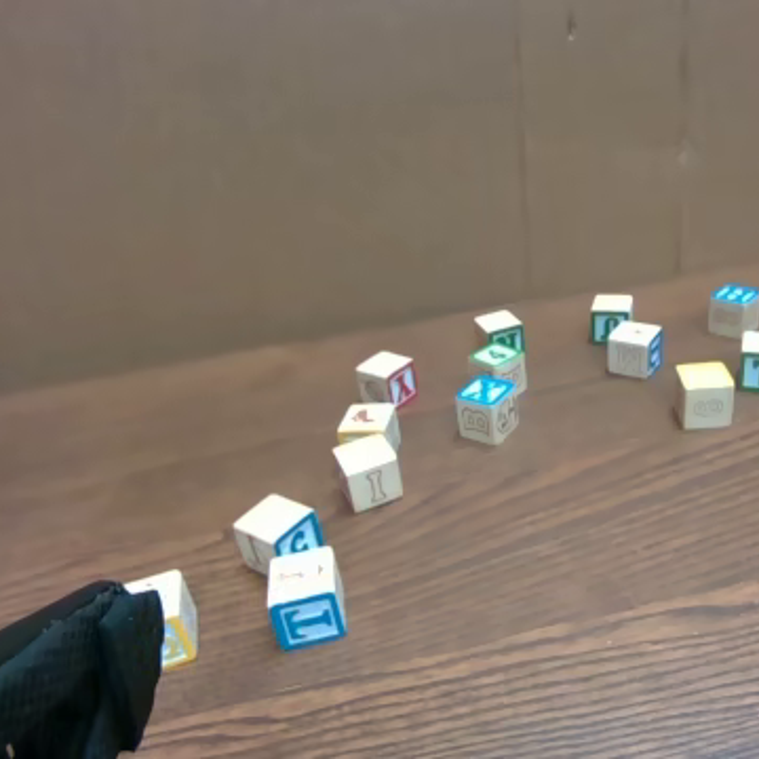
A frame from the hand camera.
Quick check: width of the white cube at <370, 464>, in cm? roughly 3.0 centimeters
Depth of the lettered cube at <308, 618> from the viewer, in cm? roughly 30.5 centimeters
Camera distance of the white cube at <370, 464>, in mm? roughly 384 millimeters
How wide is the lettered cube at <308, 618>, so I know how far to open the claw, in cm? roughly 3.3 centimeters
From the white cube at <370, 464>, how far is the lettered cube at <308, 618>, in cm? roughly 10.0 centimeters
